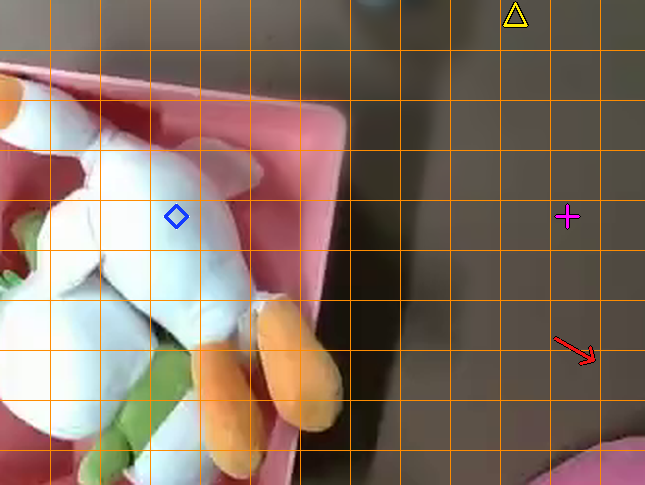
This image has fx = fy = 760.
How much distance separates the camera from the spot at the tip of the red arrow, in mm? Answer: 650 millimeters
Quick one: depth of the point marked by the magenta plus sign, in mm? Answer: 638 millimeters
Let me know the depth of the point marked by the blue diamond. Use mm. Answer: 489 millimeters
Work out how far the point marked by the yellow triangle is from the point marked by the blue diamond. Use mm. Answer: 311 millimeters
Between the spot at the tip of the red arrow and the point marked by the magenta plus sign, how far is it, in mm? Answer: 121 millimeters
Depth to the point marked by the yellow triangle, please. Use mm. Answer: 619 millimeters
